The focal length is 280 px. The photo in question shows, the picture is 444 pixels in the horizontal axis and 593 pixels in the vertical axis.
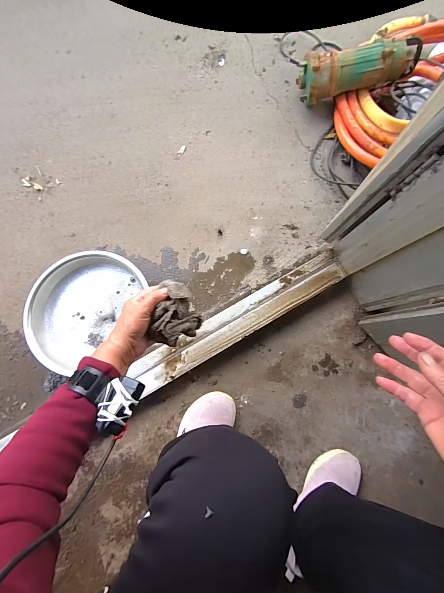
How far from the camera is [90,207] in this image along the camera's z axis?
0.831 meters

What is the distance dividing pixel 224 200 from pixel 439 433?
744mm

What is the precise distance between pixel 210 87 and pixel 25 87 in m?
0.626

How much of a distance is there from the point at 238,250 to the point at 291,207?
0.730ft

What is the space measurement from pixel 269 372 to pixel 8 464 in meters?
0.498

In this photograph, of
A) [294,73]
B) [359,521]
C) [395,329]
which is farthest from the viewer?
[294,73]

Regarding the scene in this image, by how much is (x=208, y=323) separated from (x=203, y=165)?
1.743 feet

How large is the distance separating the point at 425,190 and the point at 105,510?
2.775 ft

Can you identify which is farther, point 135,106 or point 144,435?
point 135,106

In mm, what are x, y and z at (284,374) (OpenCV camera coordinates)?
(148, 185, 658)

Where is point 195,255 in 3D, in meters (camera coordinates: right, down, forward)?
(-0.078, -0.118, 0.801)

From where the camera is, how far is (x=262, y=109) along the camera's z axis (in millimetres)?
943

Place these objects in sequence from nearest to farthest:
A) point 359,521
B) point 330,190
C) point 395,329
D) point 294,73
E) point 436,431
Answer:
point 436,431 < point 359,521 < point 395,329 < point 330,190 < point 294,73

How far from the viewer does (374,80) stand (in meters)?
0.861

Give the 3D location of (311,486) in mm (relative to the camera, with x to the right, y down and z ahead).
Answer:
(188, 399, 580)

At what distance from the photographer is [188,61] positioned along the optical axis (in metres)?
0.986

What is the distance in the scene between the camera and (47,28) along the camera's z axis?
1.021 meters

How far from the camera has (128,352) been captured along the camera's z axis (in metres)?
0.414

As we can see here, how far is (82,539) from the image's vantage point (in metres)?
0.598

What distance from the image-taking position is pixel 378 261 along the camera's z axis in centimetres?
54.2

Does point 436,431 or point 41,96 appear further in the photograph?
point 41,96

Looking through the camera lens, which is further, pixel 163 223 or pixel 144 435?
pixel 163 223

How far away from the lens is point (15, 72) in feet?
3.124
